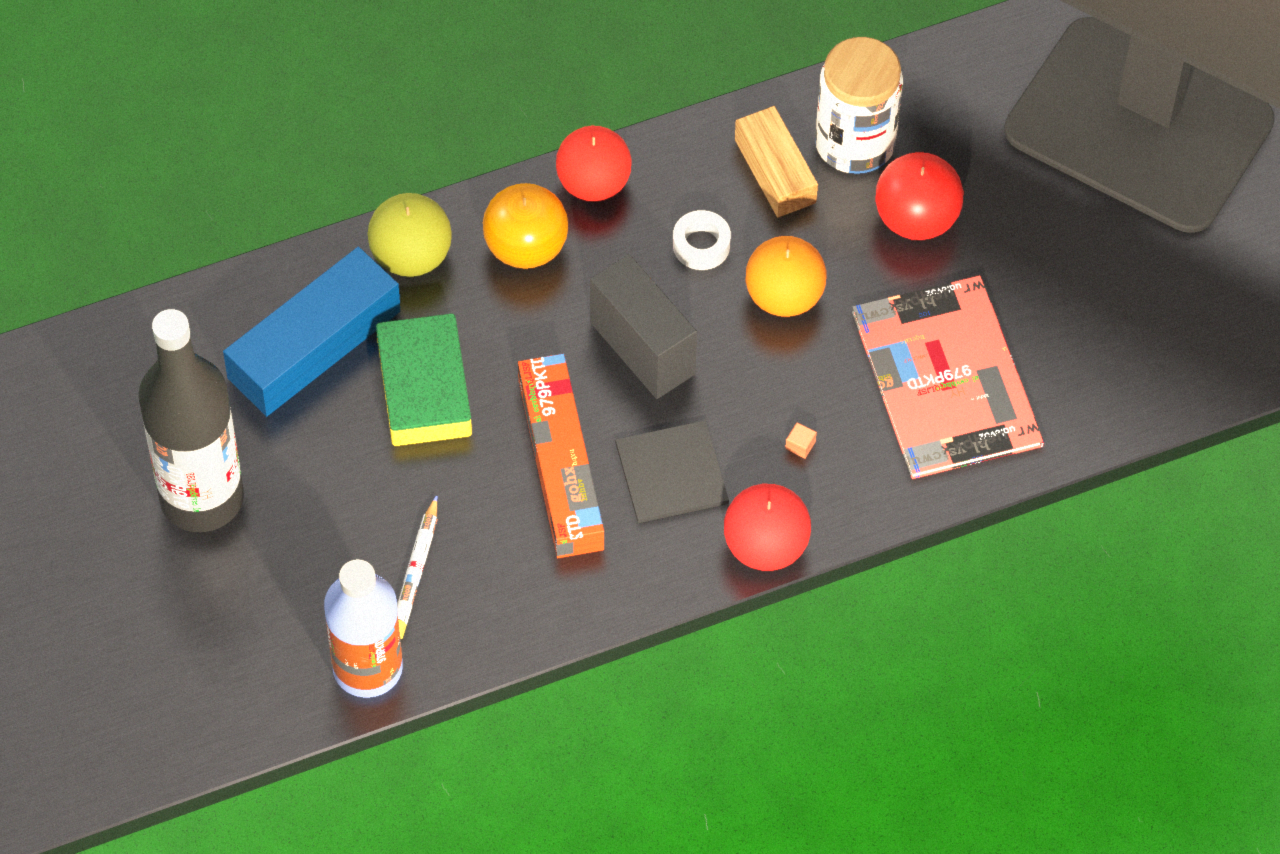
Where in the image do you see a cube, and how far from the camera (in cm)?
(801, 440), 361.0 cm

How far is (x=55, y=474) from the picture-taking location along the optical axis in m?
3.609

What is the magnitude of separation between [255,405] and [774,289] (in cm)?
48.5

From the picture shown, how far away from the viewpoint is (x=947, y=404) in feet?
11.946

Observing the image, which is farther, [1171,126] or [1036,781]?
[1036,781]

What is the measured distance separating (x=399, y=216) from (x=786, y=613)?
0.862m

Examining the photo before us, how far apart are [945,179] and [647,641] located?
520 millimetres

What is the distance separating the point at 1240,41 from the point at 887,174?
0.346 meters

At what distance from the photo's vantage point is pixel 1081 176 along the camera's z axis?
148.19 inches

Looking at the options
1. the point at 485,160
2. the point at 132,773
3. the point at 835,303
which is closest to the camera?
the point at 132,773

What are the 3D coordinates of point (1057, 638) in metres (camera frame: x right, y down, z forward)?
(0.451, 0.228, 4.317)

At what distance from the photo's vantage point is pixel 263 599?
3550mm

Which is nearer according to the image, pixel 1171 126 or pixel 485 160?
pixel 1171 126

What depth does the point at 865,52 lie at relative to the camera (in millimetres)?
3687

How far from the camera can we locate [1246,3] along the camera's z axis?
355.2 cm

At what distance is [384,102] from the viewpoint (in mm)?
4646

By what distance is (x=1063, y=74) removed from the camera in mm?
3818

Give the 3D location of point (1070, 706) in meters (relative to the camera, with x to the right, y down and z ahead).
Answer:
(0.460, 0.299, 4.278)
